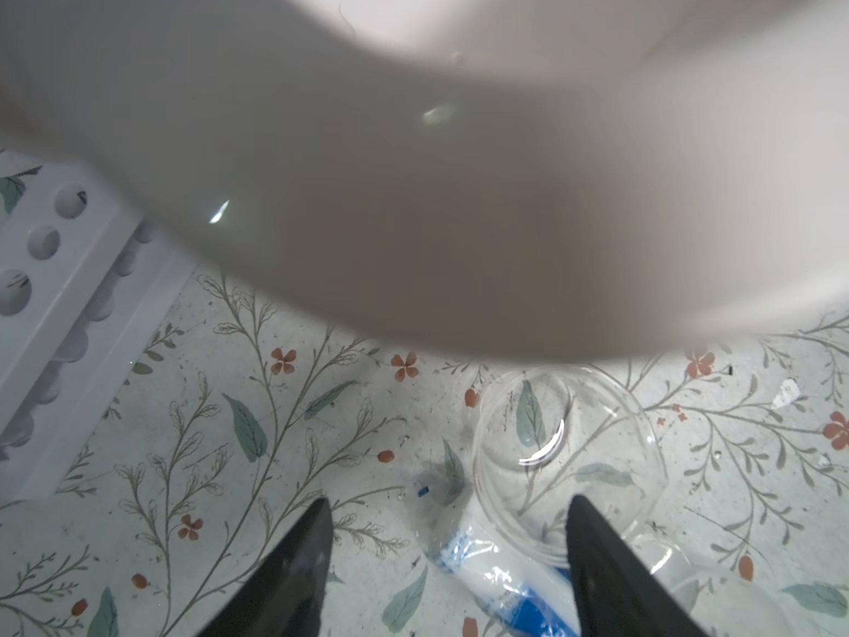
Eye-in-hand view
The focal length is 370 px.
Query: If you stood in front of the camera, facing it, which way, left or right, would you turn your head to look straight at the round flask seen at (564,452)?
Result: left
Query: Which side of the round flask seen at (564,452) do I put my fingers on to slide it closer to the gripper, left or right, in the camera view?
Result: right
